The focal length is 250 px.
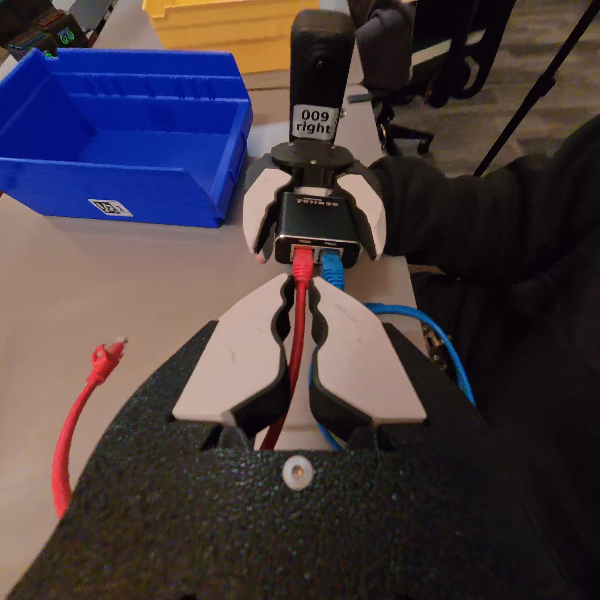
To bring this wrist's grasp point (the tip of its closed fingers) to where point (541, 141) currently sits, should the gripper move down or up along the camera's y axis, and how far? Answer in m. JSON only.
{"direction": "up", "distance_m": 0.885}

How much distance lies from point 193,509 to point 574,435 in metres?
0.28

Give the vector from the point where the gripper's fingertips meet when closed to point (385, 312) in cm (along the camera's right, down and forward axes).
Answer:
(9.6, 2.4, 14.0)

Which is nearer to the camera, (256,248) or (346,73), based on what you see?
(256,248)

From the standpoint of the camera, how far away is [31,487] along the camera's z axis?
232mm

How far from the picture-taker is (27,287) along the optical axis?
1.037 feet

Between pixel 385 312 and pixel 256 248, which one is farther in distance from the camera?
pixel 385 312

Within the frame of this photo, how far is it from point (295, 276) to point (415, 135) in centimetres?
152.3

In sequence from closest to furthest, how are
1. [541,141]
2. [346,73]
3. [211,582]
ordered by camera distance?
1. [211,582]
2. [346,73]
3. [541,141]

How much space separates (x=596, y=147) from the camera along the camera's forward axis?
0.23 meters

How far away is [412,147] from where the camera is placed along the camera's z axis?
1413mm

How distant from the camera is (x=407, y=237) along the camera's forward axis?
0.30 meters

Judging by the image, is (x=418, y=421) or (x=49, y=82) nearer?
(x=418, y=421)

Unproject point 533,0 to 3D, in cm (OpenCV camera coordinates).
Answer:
(191.7, -245.5, 206.3)

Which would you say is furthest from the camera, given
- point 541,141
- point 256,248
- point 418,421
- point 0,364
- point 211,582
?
point 541,141

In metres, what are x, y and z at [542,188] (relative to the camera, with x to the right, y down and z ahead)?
(0.252, -0.116, 0.262)

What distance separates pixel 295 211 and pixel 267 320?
0.10m

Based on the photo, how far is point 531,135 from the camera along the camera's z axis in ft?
4.72

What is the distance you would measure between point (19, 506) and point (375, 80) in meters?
1.12

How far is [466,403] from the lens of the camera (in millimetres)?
67

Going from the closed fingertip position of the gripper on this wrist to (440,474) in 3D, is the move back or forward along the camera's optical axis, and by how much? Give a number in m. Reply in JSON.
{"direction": "back", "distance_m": 0.091}

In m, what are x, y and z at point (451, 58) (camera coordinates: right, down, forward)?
(0.478, -0.761, 0.793)

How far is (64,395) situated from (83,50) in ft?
1.46

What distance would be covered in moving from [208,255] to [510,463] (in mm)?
387

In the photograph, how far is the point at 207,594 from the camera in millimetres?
36

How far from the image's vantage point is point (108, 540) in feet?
0.13

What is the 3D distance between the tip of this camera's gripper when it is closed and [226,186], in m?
0.24
